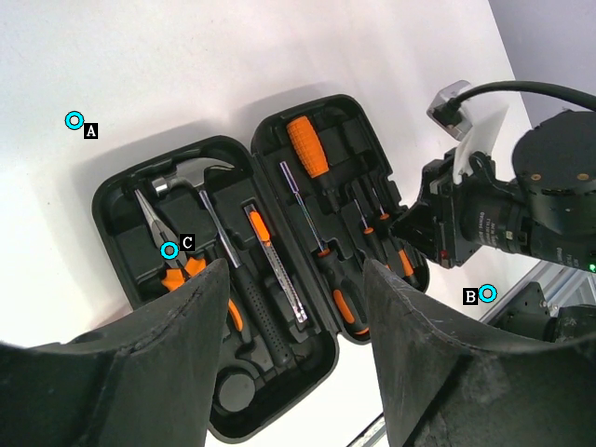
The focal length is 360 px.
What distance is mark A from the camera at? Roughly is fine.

0.30 m

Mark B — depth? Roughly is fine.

0.53 m

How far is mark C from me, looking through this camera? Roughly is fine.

0.31 m

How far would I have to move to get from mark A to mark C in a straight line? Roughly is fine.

0.13 m

